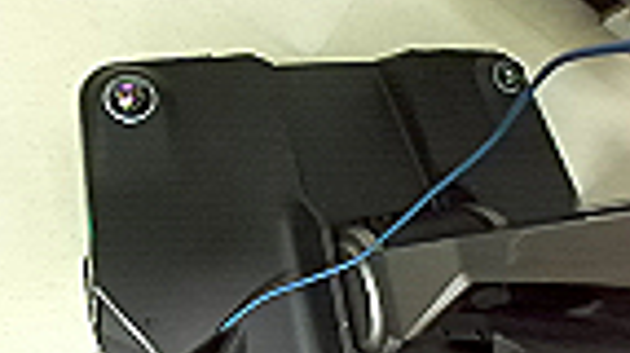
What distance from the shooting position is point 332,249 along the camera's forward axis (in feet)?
1.394

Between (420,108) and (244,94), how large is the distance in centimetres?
24.4

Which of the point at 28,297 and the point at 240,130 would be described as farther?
the point at 28,297

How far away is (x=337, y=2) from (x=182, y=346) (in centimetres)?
76.4

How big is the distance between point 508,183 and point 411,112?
16.7cm

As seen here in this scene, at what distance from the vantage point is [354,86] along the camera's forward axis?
57.8 centimetres

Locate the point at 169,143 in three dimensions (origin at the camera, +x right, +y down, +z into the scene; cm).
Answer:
(-15.9, -3.6, 43.2)

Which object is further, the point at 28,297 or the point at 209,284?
the point at 28,297

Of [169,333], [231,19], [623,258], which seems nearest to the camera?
[623,258]

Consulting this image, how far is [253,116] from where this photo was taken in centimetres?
46.5

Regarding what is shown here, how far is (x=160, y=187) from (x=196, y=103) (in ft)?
0.341

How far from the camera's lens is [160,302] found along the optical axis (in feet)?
1.281

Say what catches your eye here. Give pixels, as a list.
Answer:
- thin blue cable (425,196)

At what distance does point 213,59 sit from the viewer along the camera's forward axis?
472mm

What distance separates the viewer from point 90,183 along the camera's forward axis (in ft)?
1.314

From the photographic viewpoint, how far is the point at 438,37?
3.120 ft

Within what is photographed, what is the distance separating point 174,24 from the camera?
76.2 centimetres

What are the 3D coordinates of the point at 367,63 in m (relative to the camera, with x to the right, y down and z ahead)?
(0.079, -0.169, 0.602)
